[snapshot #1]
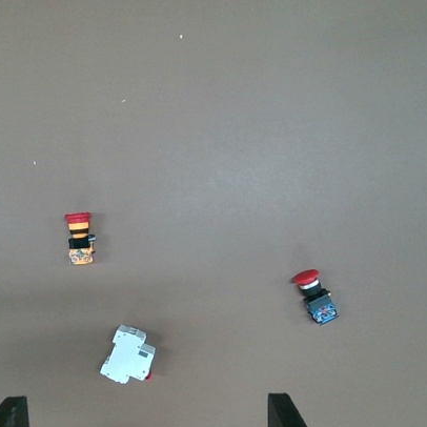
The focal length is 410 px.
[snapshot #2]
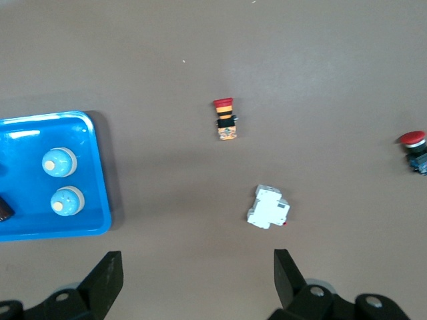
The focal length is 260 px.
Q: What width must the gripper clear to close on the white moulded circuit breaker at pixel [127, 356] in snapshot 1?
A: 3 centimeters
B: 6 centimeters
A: B
